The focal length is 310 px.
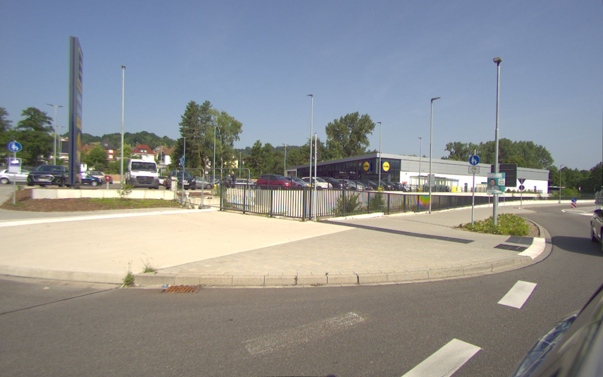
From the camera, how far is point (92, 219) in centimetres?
1092

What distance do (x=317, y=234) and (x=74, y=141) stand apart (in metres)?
15.4

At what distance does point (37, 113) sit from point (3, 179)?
6297 centimetres

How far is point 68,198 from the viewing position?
16.1 m

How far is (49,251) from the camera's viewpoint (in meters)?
6.30

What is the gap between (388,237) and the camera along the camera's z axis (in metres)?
8.63

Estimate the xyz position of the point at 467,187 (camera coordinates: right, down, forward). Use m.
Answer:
(33.26, 0.56, 61.04)

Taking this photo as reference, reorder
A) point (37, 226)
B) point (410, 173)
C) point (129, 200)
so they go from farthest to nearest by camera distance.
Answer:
point (410, 173), point (129, 200), point (37, 226)

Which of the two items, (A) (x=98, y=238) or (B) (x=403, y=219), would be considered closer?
(A) (x=98, y=238)

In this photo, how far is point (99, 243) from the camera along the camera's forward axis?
7.14 metres

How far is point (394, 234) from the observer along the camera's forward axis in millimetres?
9194

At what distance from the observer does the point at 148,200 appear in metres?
17.3

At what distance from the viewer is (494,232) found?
11229 mm

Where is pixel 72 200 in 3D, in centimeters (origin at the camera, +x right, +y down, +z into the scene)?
(-1125, 76, 1561)

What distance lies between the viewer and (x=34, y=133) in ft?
243

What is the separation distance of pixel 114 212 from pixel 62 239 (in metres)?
5.96

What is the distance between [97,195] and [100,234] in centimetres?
1029

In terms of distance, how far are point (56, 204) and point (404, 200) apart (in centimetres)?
1860

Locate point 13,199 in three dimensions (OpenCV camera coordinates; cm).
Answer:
(-1396, 70, 1530)

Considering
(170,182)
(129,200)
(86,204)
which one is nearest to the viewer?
(86,204)

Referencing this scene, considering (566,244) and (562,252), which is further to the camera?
(566,244)

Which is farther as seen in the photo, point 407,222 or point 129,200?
point 129,200

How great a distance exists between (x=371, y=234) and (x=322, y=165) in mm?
65721
